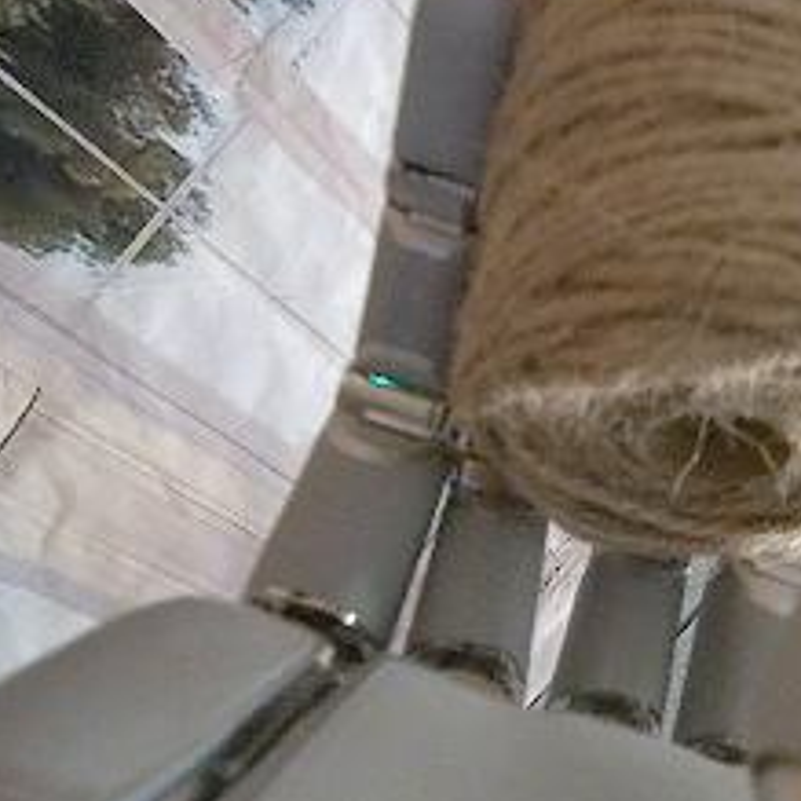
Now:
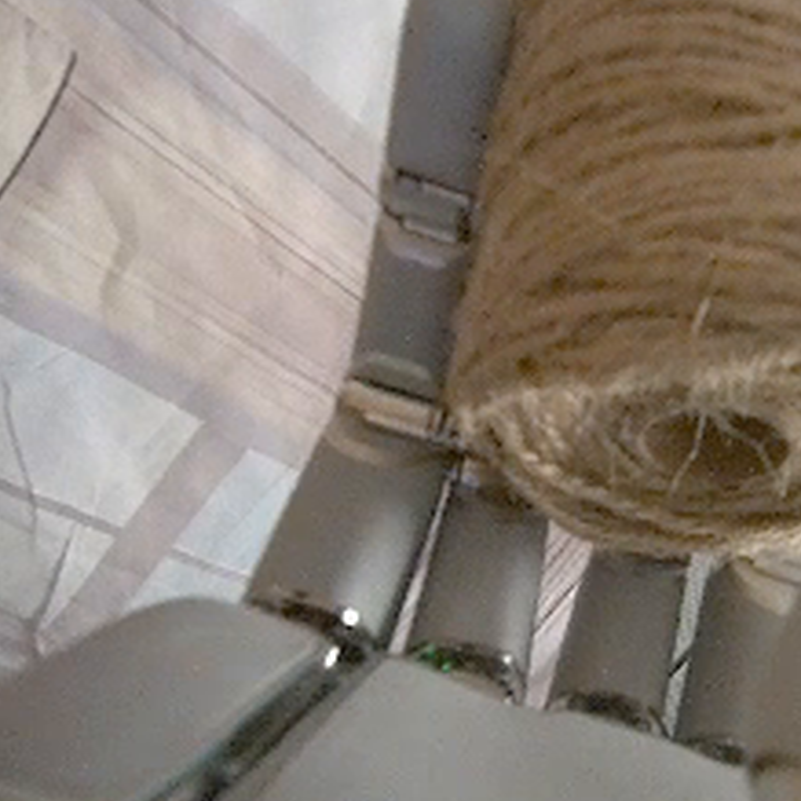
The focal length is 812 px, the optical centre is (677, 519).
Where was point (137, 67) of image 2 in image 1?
[84, 393]
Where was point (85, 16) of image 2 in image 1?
[50, 365]
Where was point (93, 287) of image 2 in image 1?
[36, 539]
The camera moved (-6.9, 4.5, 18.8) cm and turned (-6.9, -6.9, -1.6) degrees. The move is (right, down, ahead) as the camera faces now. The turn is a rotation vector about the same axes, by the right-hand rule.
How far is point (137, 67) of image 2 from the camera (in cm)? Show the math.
Match in image 1: (84, 393)
Lens distortion: small, but non-square pixels can throw off triangulation
Depth by eye: about 39.2 cm
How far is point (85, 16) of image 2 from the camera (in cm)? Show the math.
Match in image 1: (50, 365)
Lens distortion: small, but non-square pixels can throw off triangulation
Depth by eye: about 37.4 cm
